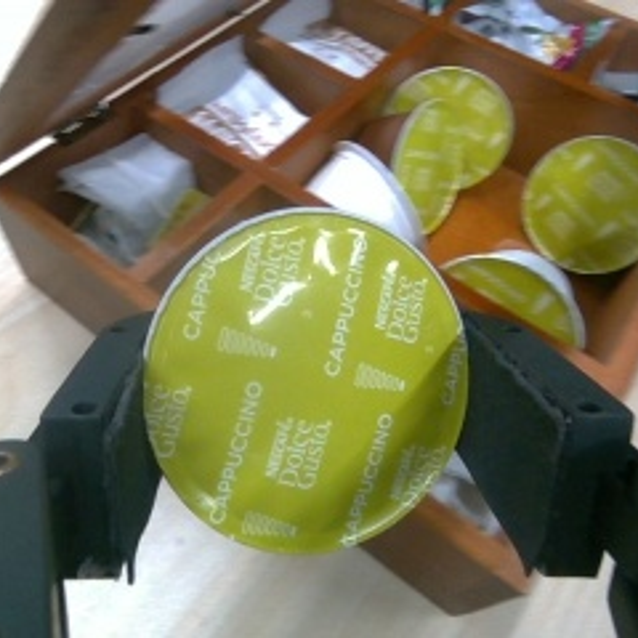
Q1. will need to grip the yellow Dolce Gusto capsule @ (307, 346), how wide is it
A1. 1.9 inches.

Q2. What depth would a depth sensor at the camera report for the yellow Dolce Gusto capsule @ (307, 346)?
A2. 3.3 inches.

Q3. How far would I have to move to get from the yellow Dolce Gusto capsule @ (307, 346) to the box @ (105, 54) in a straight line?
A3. 3.1 inches.

